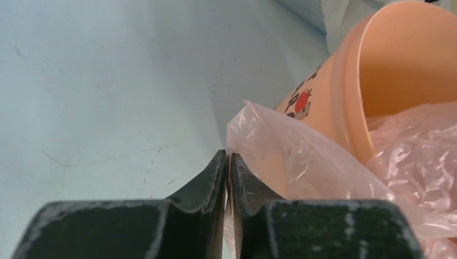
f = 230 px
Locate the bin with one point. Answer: (388, 65)
